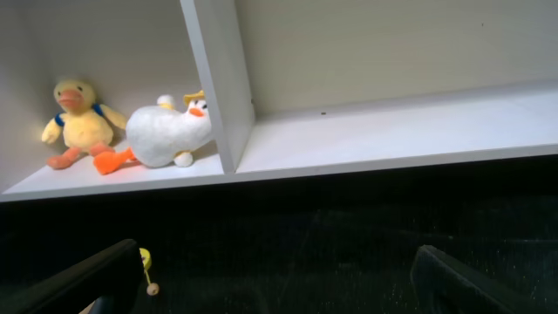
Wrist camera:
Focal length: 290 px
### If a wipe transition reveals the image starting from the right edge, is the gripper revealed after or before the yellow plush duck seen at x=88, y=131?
before

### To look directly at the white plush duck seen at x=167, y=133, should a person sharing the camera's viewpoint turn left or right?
left

